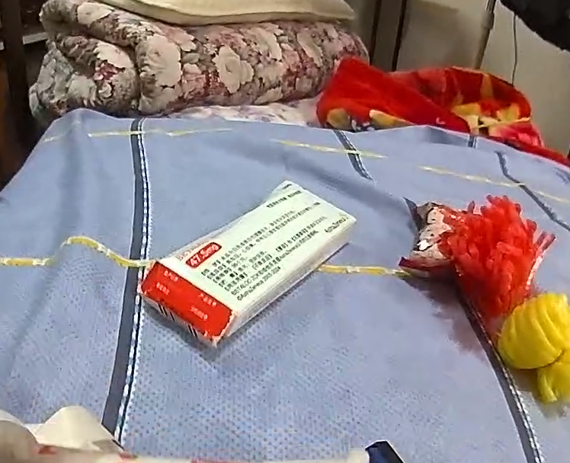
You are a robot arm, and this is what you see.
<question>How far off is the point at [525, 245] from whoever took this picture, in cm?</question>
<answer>19</answer>
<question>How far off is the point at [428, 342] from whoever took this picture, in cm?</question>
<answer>20</answer>
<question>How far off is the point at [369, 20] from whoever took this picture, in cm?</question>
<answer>155</answer>
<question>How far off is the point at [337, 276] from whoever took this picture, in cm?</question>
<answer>23</answer>
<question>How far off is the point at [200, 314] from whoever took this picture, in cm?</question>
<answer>17</answer>
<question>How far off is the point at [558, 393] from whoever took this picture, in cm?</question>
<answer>18</answer>
